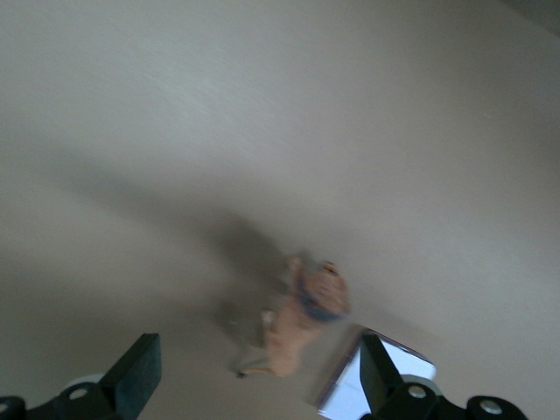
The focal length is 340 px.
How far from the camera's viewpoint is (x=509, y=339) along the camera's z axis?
1.091ft

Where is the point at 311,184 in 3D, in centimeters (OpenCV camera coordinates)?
(2.3, -2.4, 27.0)

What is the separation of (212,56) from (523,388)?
1.418 feet

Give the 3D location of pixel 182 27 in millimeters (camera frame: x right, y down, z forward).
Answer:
(-70, -129, 233)

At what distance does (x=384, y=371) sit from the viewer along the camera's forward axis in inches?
4.62

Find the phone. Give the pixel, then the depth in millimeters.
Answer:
(346, 390), 305 millimeters

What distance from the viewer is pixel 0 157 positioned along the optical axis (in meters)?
0.231

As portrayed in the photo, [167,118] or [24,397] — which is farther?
[24,397]

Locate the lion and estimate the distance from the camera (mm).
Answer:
(302,319), 235 mm

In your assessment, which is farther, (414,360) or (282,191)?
(414,360)

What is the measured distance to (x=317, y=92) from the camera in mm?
257

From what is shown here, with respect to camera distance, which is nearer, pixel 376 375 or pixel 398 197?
pixel 376 375

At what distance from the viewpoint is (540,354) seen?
34.3 cm

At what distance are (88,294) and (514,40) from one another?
39.4 cm

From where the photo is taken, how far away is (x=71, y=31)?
22.3cm

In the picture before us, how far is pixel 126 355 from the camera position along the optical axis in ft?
0.419

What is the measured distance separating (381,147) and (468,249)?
0.419 ft

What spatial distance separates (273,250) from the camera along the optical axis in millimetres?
275

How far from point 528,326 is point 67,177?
1.412ft
